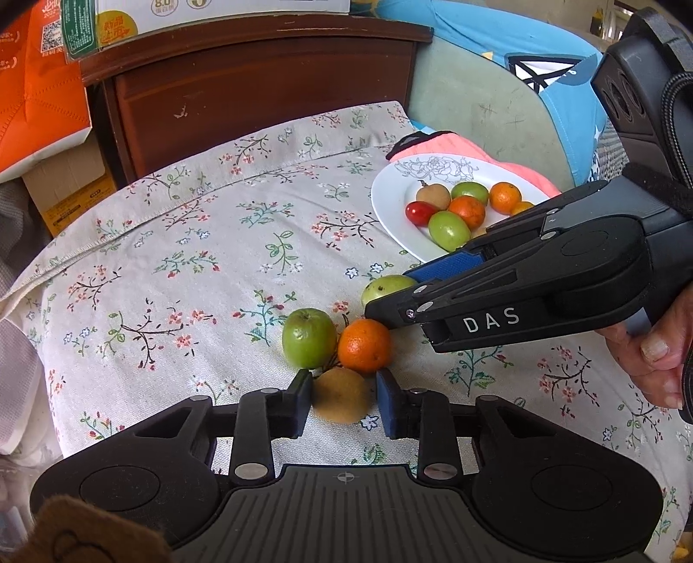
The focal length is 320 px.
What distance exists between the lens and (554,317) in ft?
0.278

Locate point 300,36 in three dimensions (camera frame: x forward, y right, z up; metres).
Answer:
(0.270, -0.053, 0.295)

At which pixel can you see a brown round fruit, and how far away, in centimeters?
[342, 397], 14.0 centimeters

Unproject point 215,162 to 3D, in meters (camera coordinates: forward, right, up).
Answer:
(0.289, -0.134, 0.140)

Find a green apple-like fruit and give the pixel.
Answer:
(309, 338)

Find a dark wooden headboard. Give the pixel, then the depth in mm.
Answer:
[260,86], 302 mm

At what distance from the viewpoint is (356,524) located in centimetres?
4.5

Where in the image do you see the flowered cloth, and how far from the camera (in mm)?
(182,242), 241 mm

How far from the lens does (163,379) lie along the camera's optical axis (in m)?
0.162

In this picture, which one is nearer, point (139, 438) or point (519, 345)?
point (139, 438)

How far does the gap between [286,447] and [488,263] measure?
12.4cm

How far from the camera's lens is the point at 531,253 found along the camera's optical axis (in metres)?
0.106

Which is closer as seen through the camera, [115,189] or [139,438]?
[139,438]

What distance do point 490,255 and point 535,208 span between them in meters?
0.043

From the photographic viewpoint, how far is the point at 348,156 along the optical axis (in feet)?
1.191

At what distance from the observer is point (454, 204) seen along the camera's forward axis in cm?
24.7

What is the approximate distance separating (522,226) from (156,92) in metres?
0.336

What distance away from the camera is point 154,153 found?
0.897 feet

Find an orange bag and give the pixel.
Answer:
[38,86]

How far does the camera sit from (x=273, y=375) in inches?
6.71

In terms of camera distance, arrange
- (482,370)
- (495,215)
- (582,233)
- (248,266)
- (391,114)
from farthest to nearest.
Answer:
1. (391,114)
2. (495,215)
3. (248,266)
4. (482,370)
5. (582,233)

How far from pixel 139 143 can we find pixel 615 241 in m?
0.376
